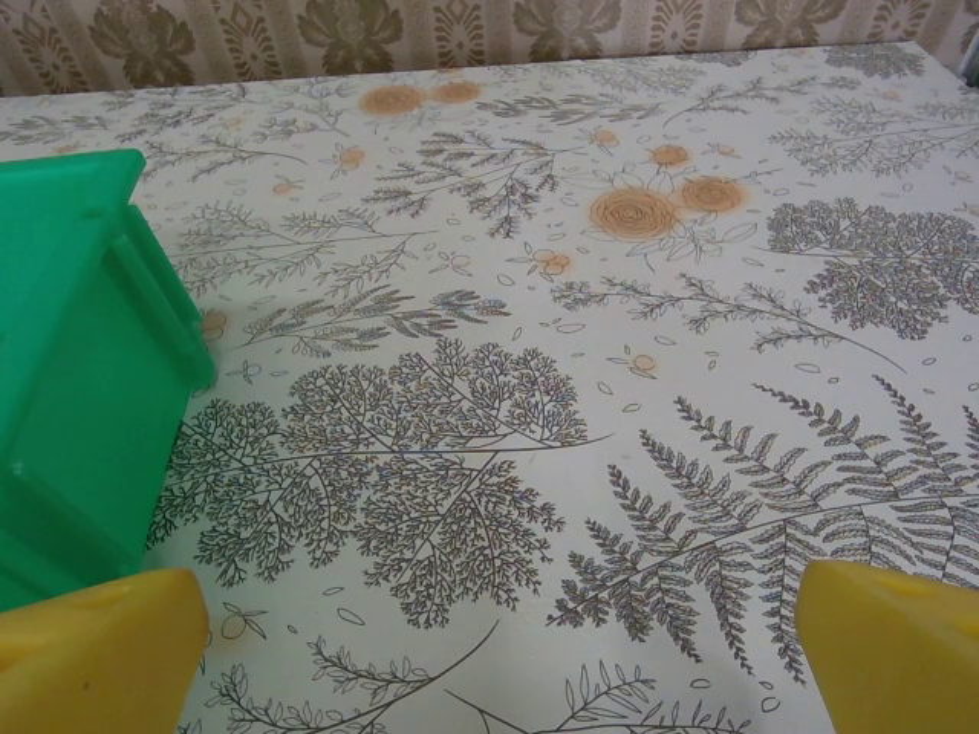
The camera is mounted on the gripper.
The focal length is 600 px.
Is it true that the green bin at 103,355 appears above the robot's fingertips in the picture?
yes

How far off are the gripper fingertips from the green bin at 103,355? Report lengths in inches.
5.2 in

